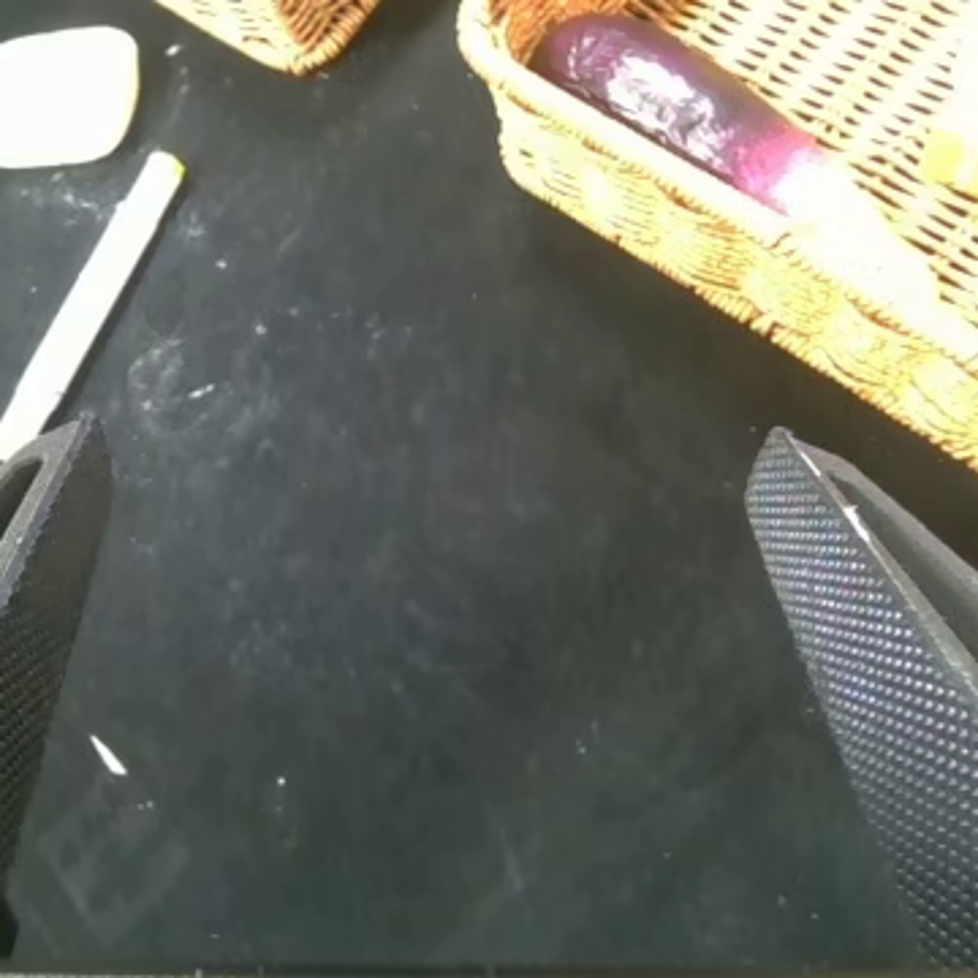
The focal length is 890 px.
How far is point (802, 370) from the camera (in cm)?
28.5
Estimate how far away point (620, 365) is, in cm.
30.8
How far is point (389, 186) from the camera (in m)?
0.360
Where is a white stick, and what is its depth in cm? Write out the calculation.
Location: (107, 273)
Edge pixels: (2, 458), (172, 155)
Apparent size = √((172 - 2)² + (458 - 155)²) = 347 px
Real size ≈ 15.7 cm
Distance from the camera = focal length × real size / apparent size = 890 × 15.7 / 347 = 40.3 cm
